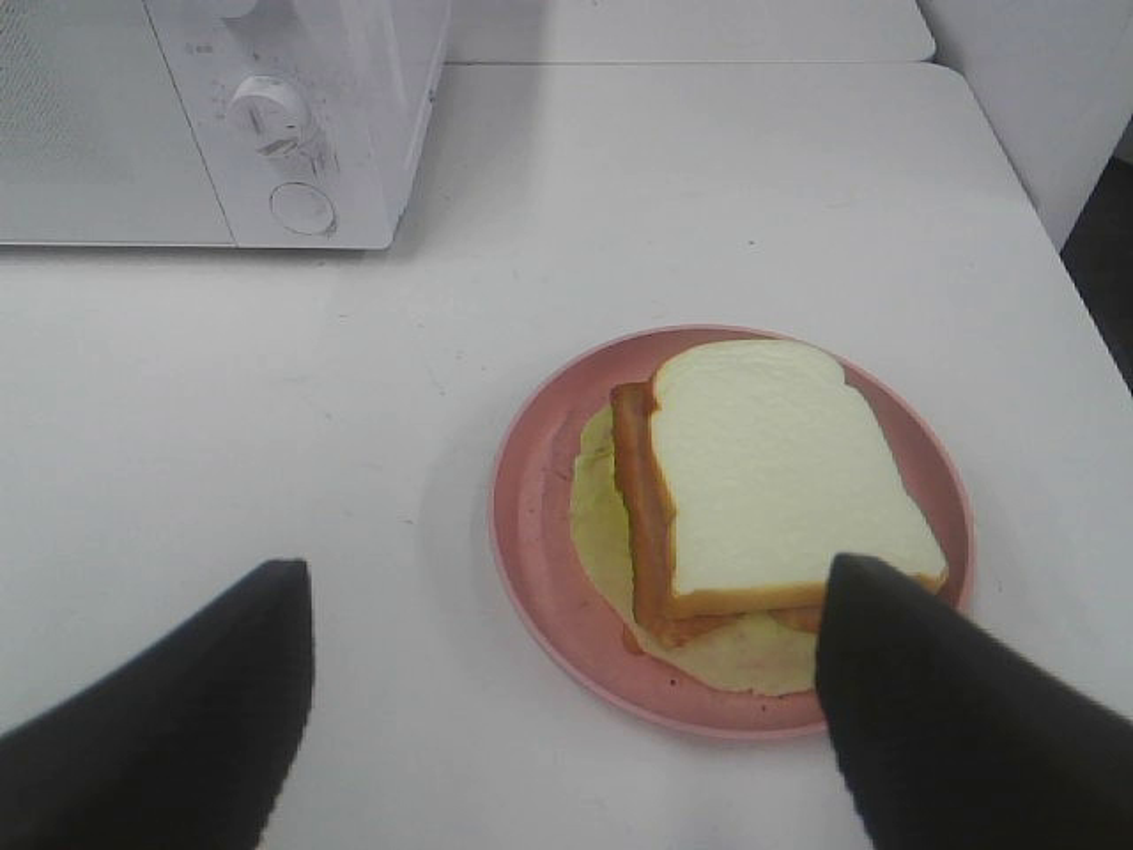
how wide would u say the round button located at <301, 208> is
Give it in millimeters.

approximately 35 mm

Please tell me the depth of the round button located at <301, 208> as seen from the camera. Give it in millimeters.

approximately 500 mm

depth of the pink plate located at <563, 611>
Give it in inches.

approximately 14.8 in

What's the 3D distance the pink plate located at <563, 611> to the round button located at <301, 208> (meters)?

approximately 0.276 m

